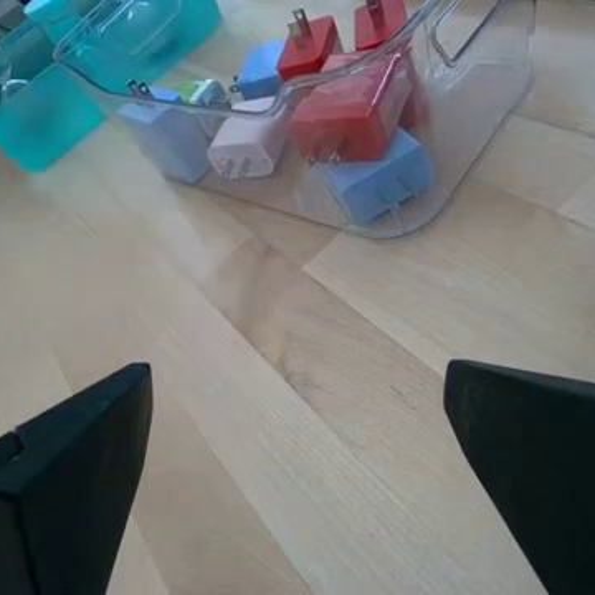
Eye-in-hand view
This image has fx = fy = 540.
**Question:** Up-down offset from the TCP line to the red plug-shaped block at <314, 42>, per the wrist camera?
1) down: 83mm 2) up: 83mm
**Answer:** 2

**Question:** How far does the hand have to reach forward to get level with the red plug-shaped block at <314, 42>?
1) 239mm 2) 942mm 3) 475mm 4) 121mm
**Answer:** 1

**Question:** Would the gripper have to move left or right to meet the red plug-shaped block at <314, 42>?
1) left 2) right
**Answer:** 2

